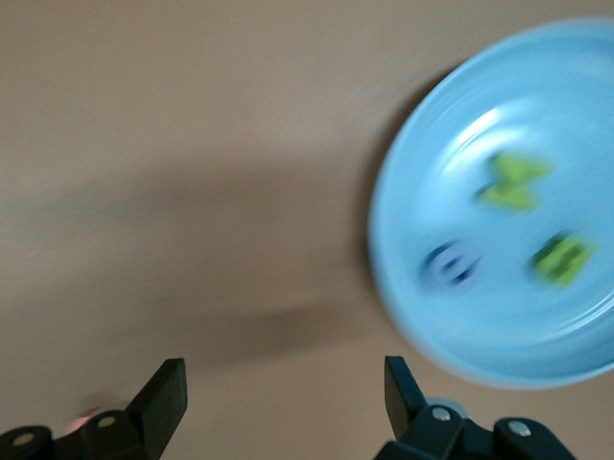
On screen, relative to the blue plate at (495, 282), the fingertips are lower.
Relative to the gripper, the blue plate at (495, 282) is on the right.
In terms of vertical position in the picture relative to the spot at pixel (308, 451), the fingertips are further up.
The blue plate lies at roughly 22.4 centimetres from the camera.
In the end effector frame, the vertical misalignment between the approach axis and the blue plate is 2.2 centimetres up.
